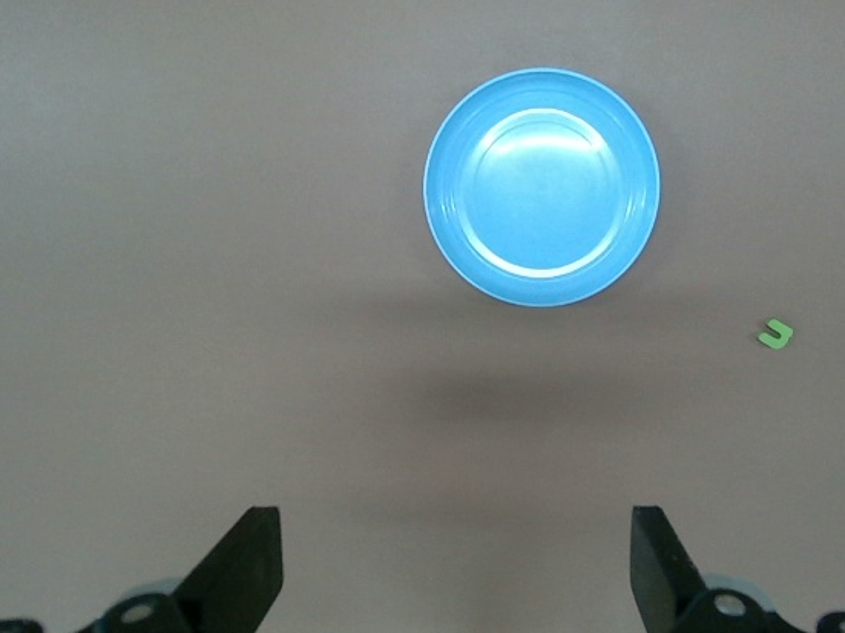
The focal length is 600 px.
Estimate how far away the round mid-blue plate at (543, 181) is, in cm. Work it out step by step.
Actual size ≈ 19.6 cm
Edge pixels: (541, 69), (541, 305)
Size in pixels = 305 − 69 = 236 px
Distance = focal length × actual size ÷ size in pixels = 600 × 19.6 ÷ 236 = 49.8 cm
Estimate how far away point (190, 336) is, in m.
0.567
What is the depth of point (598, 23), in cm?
49.1
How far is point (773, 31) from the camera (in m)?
0.483
